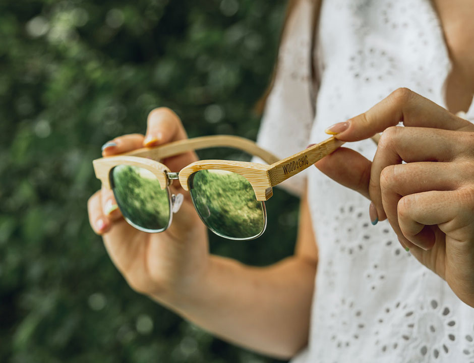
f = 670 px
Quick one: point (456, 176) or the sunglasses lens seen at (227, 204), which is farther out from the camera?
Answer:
the sunglasses lens seen at (227, 204)
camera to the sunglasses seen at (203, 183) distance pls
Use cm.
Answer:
about 45.0 centimeters
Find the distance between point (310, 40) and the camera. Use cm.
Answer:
about 61.9 centimeters
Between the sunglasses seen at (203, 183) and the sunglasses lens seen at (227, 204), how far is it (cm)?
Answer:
about 2.1 centimeters
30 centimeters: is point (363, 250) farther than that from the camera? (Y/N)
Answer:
Y
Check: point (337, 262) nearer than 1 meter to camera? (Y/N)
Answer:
Y
